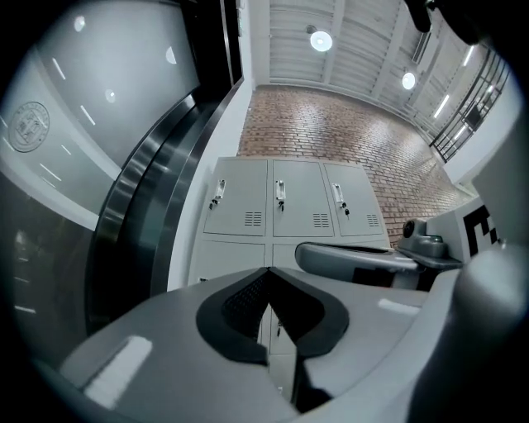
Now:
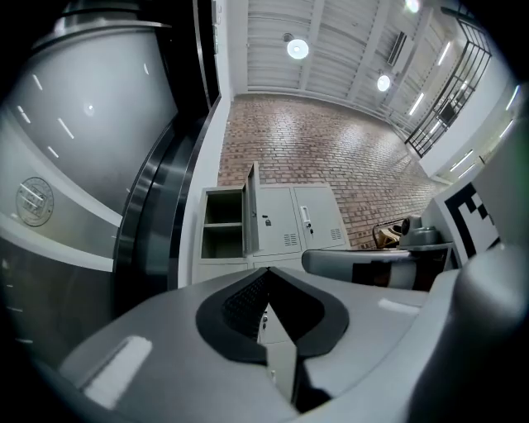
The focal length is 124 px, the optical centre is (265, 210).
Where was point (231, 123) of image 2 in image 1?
[252, 109]
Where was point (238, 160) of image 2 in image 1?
[258, 143]
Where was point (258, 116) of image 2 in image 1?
[280, 104]
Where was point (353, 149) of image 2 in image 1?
[379, 143]
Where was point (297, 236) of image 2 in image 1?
[329, 217]
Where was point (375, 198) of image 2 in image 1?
[403, 196]
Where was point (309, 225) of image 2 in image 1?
[343, 205]
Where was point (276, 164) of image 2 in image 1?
[299, 149]
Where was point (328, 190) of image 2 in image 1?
[362, 172]
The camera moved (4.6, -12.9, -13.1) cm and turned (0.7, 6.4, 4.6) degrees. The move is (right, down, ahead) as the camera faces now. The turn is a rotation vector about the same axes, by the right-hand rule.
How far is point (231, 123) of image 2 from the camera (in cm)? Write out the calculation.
In image 1: (252, 109)
Lens distortion: too large to triangulate
Depth by eye ≈ 182.9 cm
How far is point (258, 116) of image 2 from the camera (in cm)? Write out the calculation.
In image 1: (280, 104)
Lens distortion: too large to triangulate
Depth by eye ≈ 198.3 cm
